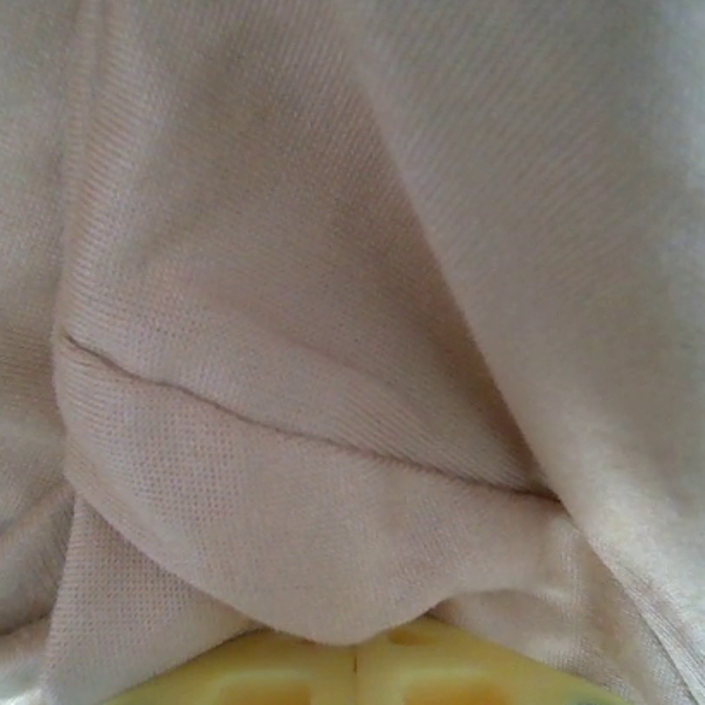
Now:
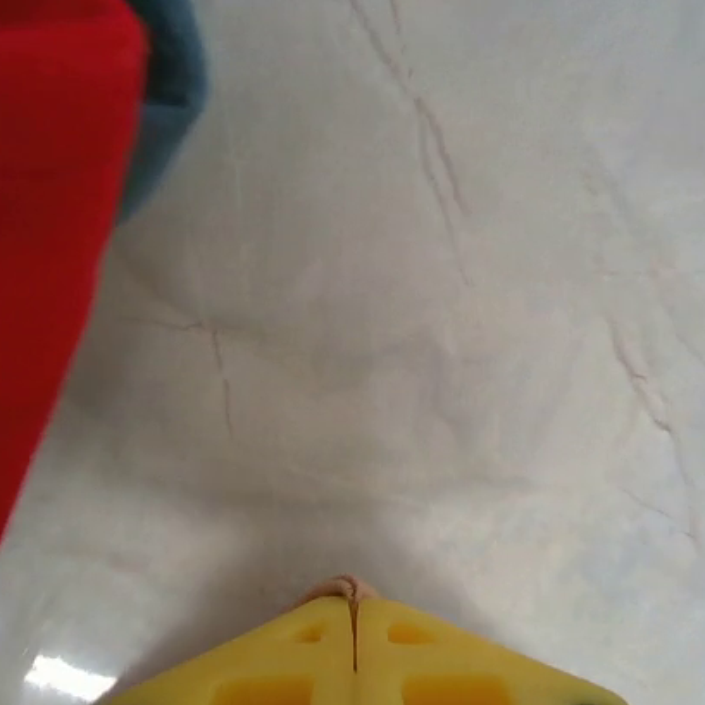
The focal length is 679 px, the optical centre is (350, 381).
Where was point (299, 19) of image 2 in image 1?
out of view
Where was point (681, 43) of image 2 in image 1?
out of view
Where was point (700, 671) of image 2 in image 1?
out of view
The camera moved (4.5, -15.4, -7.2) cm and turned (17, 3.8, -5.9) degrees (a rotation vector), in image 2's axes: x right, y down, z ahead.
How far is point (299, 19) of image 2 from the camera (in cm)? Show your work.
Match in image 1: out of view, so can't triangulate
Estimated depth ≈ 8.5 cm
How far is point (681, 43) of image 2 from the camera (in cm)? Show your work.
Match in image 1: out of view, so can't triangulate
Estimated depth ≈ 9.6 cm
